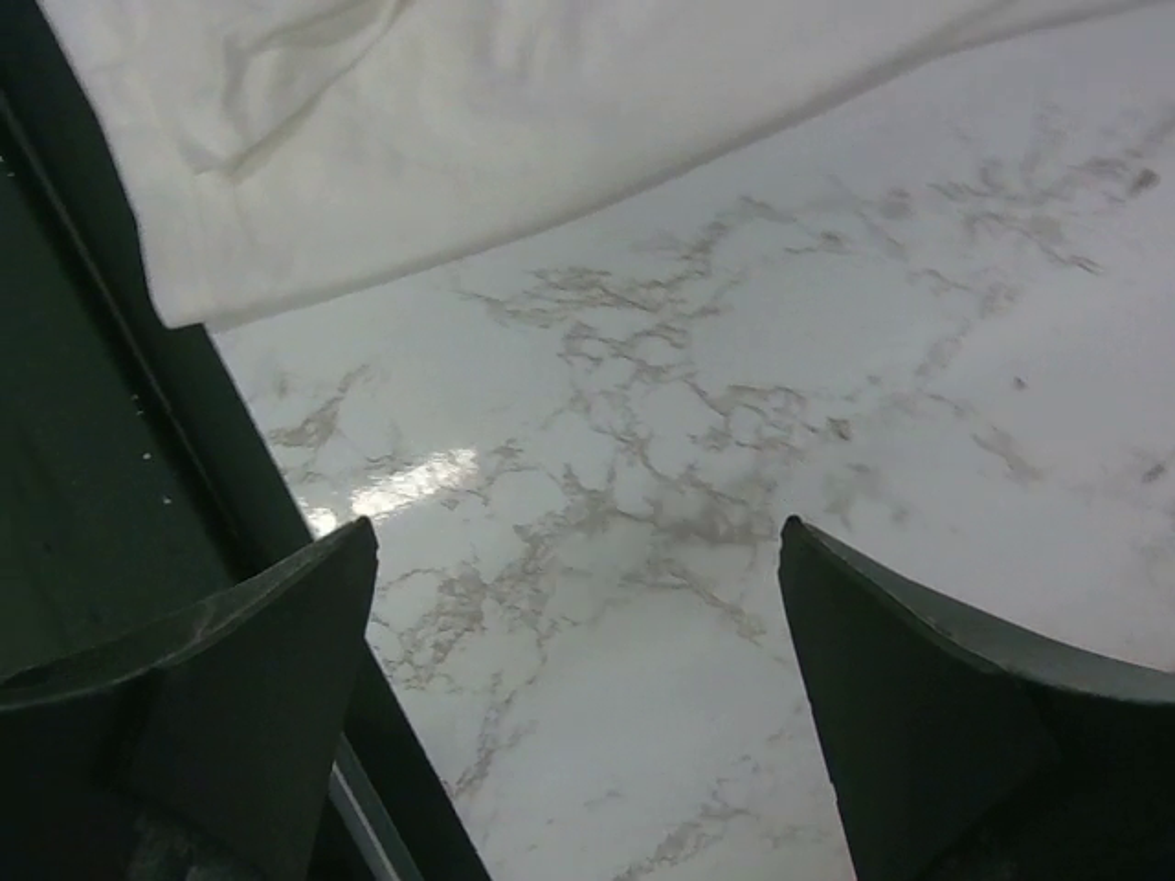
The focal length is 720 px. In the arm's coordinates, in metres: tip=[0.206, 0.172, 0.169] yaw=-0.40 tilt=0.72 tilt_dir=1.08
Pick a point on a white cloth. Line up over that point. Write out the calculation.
White cloth: pixel (313, 147)
Spot straight below the gripper: (551, 434)
Offset right in the image ≈ -0.091 m
Offset up in the image ≈ 0.116 m
Image right, in the arm's axes = (cos(yaw), sin(yaw)) = (cos(-0.40), sin(-0.40)) = (0.921, -0.389)
Image up, in the arm's axes = (-sin(yaw), cos(yaw)) = (0.389, 0.921)
Move = offset right · image right + offset up · image up = -0.091 · (0.921, -0.389) + 0.116 · (0.389, 0.921) = (-0.039, 0.142) m
Target = tip + move = (0.206, 0.172) + (-0.039, 0.142) = (0.167, 0.314) m
Distance to move = √((-0.039)² + 0.142²) = 0.147 m
Lined up already (within 0.02 m)? 0.147 ≥ 0.02, so no
